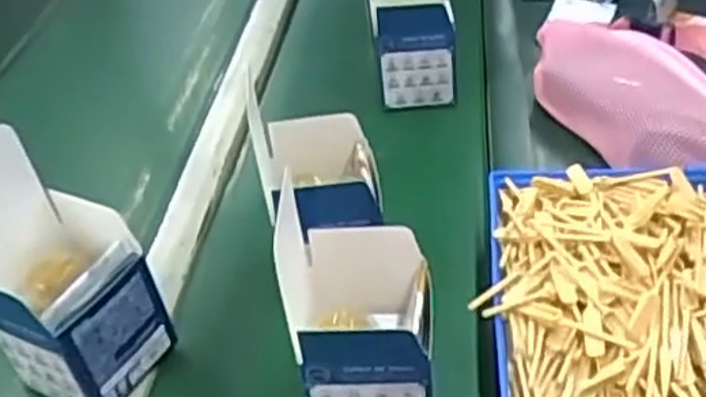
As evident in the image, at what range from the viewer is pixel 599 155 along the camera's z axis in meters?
0.815

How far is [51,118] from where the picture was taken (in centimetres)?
147.9

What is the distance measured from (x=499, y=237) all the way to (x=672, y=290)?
135 mm

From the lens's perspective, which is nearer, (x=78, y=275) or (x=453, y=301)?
(x=78, y=275)

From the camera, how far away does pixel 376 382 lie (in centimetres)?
52.8

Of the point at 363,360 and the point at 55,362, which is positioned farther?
the point at 55,362

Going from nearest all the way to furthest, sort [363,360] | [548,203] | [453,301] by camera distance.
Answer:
[363,360], [548,203], [453,301]

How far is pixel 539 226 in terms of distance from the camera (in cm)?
63.5

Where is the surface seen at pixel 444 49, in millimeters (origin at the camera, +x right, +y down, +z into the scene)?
(92, -150, 837)

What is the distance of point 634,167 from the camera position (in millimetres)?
705

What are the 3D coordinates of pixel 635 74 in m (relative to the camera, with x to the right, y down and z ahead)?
(0.264, -0.116, 0.757)

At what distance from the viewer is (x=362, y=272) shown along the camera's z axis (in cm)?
58.1

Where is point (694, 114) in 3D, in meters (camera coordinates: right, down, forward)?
(0.307, -0.075, 0.726)

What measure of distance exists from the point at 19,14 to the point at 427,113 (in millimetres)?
788

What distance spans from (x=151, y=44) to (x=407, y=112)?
0.739m

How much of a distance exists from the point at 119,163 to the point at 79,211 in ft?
3.339

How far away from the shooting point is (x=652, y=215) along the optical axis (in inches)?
24.51

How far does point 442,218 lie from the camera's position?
98.7 centimetres

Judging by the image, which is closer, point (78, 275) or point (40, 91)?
point (78, 275)

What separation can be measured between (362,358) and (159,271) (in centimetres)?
27.8

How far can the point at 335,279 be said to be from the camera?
585 millimetres

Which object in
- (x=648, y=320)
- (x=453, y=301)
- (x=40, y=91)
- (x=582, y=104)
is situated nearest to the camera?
(x=648, y=320)

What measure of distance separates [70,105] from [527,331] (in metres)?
1.110
